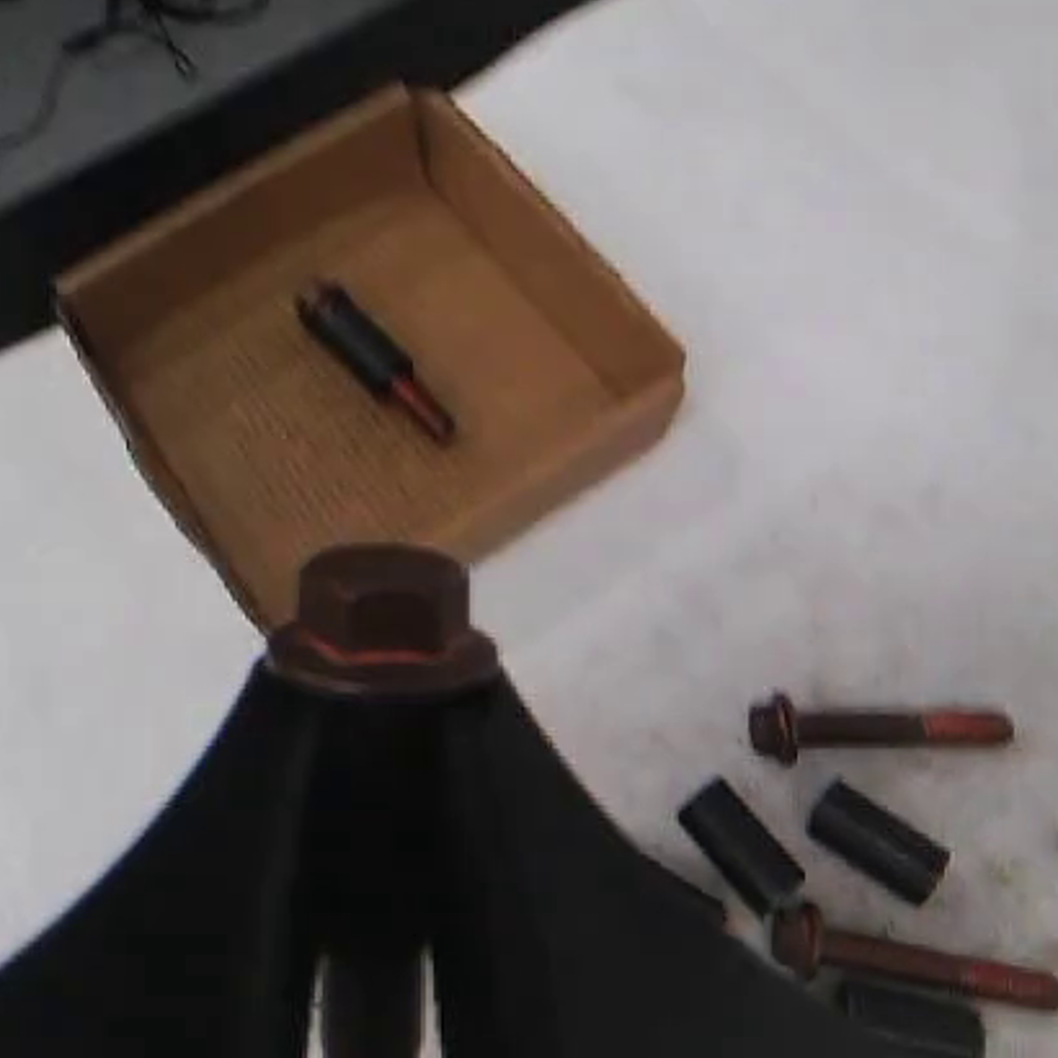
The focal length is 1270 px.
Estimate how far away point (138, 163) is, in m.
0.51
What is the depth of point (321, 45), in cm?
53.6
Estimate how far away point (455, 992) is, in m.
0.10
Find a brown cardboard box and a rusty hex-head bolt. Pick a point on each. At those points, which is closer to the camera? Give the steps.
Brown cardboard box: pixel (530, 481), depth ≈ 38.9 cm
Rusty hex-head bolt: pixel (383, 602), depth ≈ 10.8 cm
Comparison: 10.8 < 38.9
Closer: rusty hex-head bolt
